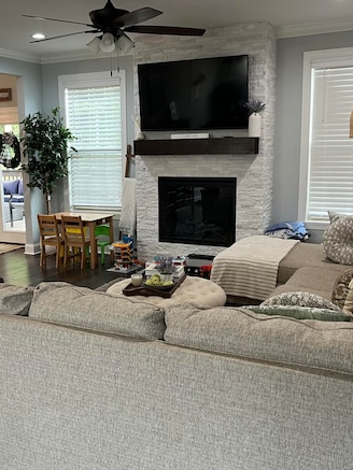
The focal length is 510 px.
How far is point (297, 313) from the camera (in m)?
1.859
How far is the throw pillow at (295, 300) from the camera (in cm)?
202.7
